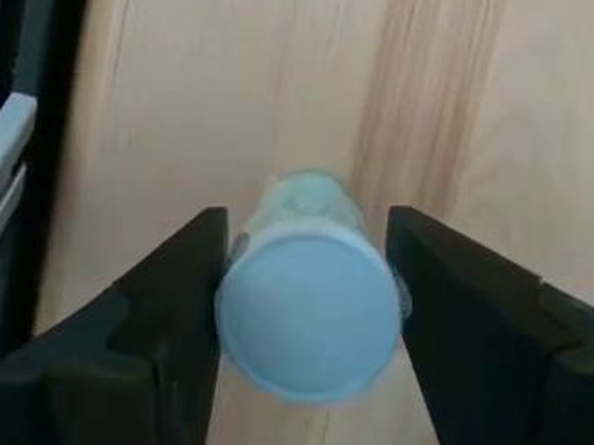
open gripper how much for the white cap?
=> ~25 mm.
How far into the scene is the white cap, counting from the camera?
=> ~81 mm.
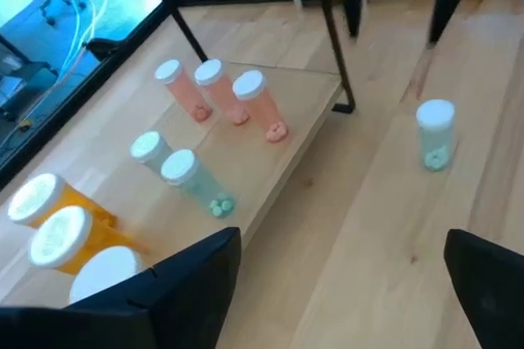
open gripper how much for the small bottle seen at (x=251, y=91)?
=> ~23 mm.
How far into the scene is the small bottle seen at (x=251, y=91), counting from the camera?
=> ~256 mm.
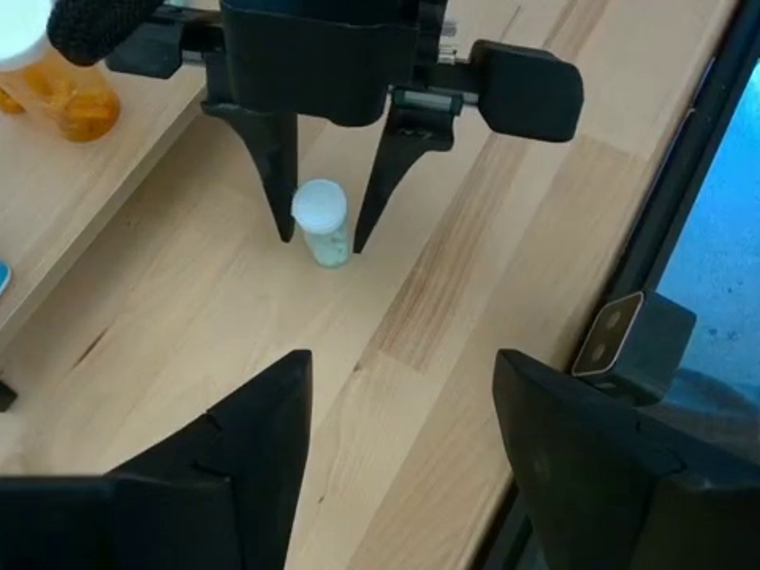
How far into the scene is the white cap seen at (x=320, y=198), counting from the camera?
=> ~245 mm.
